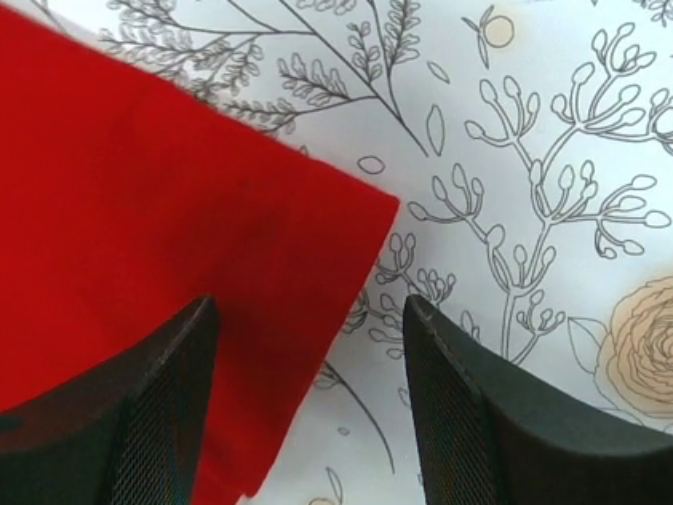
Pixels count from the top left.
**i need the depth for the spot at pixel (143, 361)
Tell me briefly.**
It's about 10.0 cm away.

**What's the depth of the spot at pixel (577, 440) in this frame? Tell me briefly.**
Around 6.8 cm.

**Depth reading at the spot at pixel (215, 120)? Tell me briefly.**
14.7 cm, roughly.

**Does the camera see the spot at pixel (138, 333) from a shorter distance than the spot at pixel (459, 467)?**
Nope.

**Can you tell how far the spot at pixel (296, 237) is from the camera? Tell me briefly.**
Estimated at 15.4 cm.

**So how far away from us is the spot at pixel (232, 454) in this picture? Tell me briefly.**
Roughly 17.3 cm.

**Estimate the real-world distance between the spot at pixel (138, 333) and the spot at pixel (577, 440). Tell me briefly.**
Roughly 12.3 cm.

